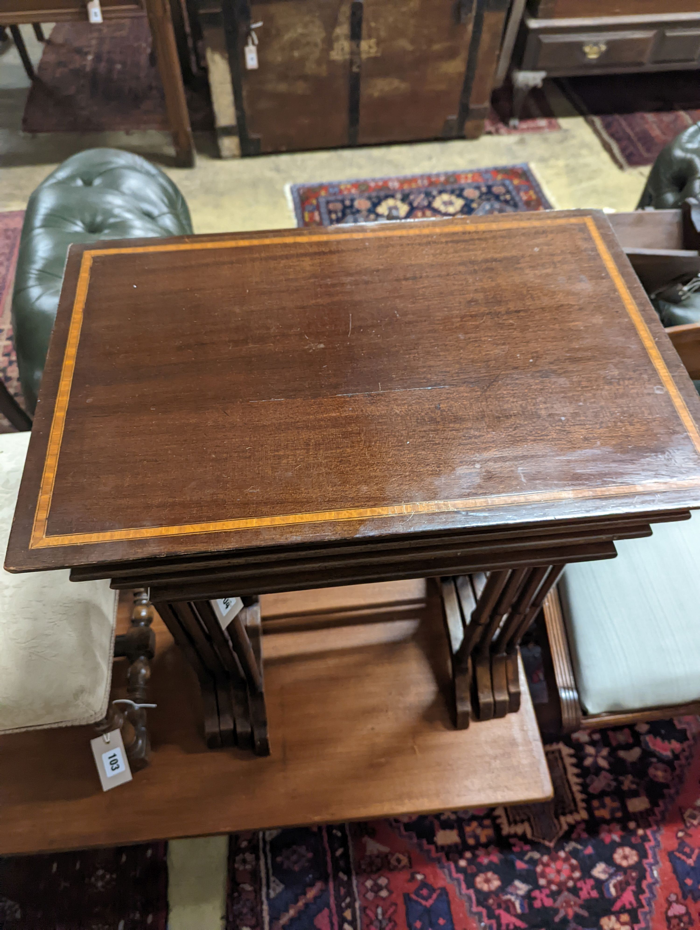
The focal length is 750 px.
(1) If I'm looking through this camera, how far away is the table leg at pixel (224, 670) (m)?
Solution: The camera is 0.832 metres from the table leg at pixel (224, 670).
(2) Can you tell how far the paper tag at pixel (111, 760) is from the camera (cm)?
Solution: The paper tag at pixel (111, 760) sits about 83.4 centimetres away.
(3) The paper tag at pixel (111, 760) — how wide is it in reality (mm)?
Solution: About 35 millimetres, judging by the image.
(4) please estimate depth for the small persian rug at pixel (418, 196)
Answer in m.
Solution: Close to 1.589 metres.
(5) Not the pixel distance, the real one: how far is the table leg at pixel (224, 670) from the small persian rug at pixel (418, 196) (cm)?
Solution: That's roughly 113.6 centimetres.
